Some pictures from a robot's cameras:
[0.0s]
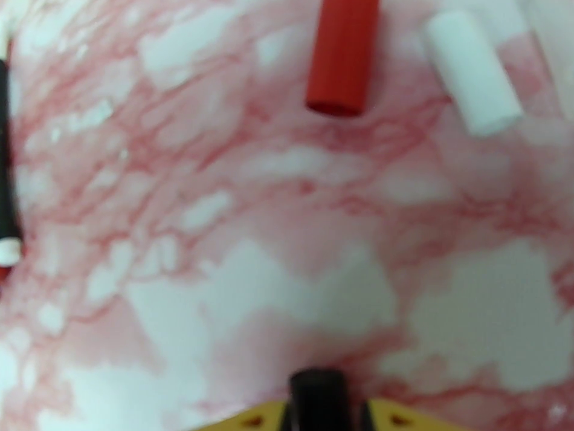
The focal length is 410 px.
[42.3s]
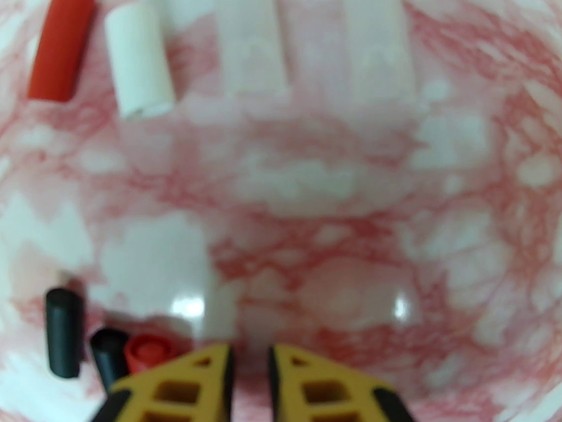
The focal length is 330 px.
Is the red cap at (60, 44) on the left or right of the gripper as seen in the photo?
left

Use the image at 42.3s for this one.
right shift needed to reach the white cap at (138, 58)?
no

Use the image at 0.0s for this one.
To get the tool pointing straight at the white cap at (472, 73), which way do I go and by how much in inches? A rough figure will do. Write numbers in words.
right one inch, up three inches

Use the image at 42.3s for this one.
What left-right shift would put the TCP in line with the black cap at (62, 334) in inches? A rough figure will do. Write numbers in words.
left three inches

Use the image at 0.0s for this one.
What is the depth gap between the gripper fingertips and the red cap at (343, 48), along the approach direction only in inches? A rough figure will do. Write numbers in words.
two inches

